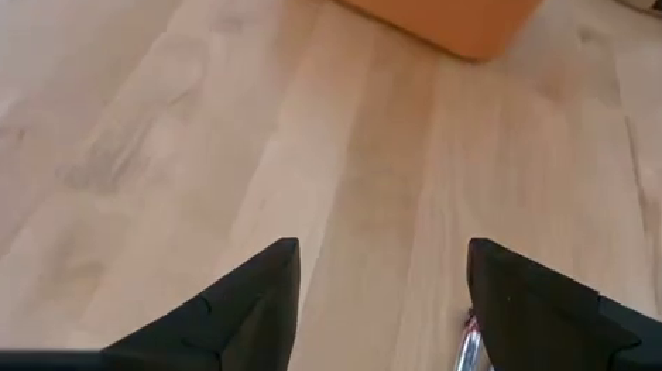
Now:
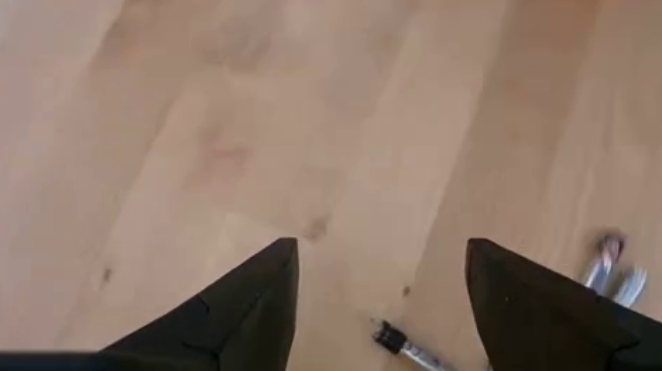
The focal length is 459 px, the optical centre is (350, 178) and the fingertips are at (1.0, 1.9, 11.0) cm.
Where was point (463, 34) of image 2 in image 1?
[316, 149]
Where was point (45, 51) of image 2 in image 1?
out of view
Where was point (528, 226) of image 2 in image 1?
[395, 315]
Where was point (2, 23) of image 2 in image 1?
out of view
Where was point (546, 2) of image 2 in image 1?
[386, 121]
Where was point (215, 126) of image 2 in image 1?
[68, 244]
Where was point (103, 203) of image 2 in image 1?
out of view
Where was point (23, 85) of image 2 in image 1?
out of view
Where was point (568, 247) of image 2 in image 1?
[438, 332]
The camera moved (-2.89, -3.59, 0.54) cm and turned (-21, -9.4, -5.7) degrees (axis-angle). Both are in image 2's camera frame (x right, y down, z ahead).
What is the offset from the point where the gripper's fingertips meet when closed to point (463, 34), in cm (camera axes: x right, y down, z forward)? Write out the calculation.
In image 1: (316, 149)
Lens distortion: small
Corrected for the turn = (316, 149) rotated by (21, 9.4, 5.7) degrees = (405, -32)
Disparity in y = -32 - 34 = -66 px
Pixels from centre = -32 - 178 = -210 px
Depth = (focal length * move down - pixels from centre * move ahead) / disparity = (459 * (-3.59) - (-210) * 0.54) / (-66) = (-1647.81 - (-113.4)) / (-66) = -1534.41 / (-66) = 23.2 cm
Right of the camera = (x - centre x) * depth / focal length = (463 - 350) * 23.2 / 459 = 5.7 cm
Down from the camera = (y - centre y) * depth / focal length = (34 - 178) * 23.2 / 459 = -7.3 cm
Offset = (right, down, depth) - fingertips = (5.7, -7.3, 23.2) - (1.0, 1.9, 11.0) = (4.7, -9.2, 12.2) cm
Would the fingertips close on that exact spot? no
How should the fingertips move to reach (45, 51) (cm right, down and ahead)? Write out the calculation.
In image 1: out of view, so can't triangulate
Depth: about 21.9 cm
Right of the camera: about -14.8 cm
Down from the camera: about -6.1 cm
Offset = (right, down, depth) - fingertips = (-14.8, -6.1, 21.9) - (1.0, 1.9, 11.0) = (-15.8, -8.0, 10.9) cm
Would the fingertips close on that exact spot? no
